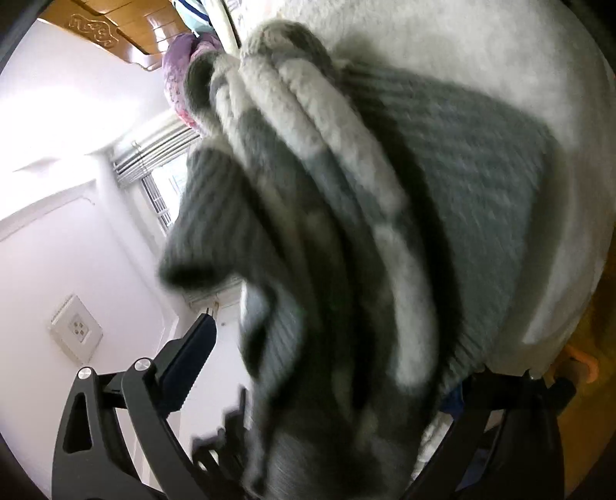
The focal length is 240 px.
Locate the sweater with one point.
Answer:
(347, 231)

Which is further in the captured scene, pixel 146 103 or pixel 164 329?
pixel 164 329

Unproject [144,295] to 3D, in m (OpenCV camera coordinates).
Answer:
(-2.105, 0.546, 2.573)

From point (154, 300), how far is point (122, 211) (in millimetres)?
1328

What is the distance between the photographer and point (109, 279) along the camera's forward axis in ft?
6.70

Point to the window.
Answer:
(162, 192)

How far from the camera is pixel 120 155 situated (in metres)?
2.43

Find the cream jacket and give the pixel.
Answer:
(481, 58)

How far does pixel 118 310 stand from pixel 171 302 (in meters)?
1.11

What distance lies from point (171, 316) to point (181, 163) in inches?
86.39

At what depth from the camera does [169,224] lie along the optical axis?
3185 millimetres

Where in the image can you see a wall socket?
(77, 331)

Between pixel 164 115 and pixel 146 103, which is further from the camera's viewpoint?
pixel 164 115

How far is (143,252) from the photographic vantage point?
112.42 inches

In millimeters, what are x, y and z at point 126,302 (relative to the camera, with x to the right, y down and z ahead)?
(-2120, 582, 2205)

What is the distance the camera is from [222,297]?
3.66 metres

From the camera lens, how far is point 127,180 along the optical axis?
2579 millimetres

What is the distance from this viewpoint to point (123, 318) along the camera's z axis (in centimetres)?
205.4

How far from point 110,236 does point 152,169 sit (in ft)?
3.58

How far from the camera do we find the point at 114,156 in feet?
7.90
